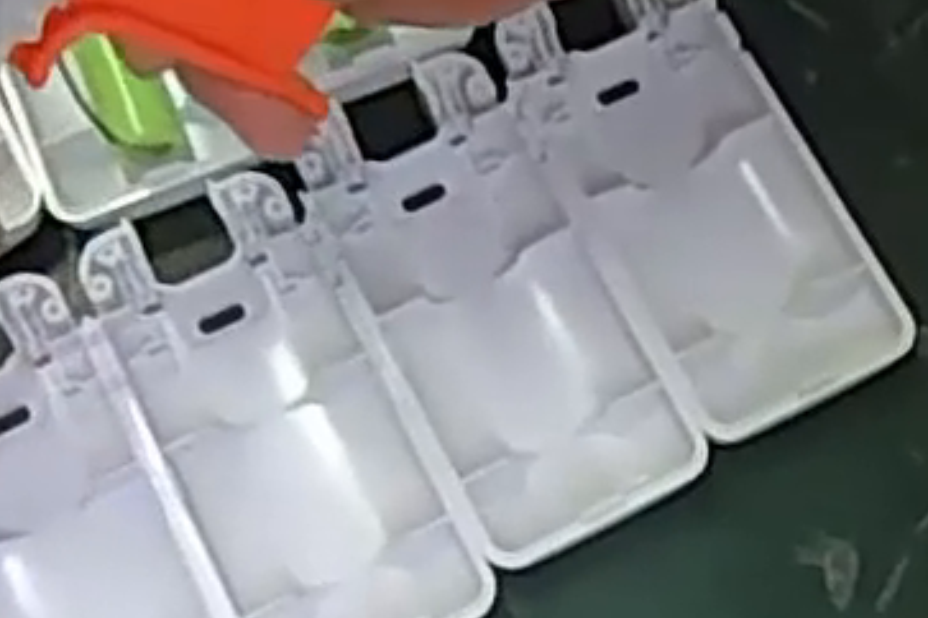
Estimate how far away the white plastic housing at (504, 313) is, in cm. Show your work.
Opposite edges: (334, 129), (580, 542)
Physical size ≈ 9.1 cm
Size in pixels = sqrt((580 - 334)^2 + (542 - 129)^2) = 481 px
Focal length ≈ 1720 px
Depth = focal length * physical size / size in pixels = 1720 * 9.1 / 481 = 32.5 cm
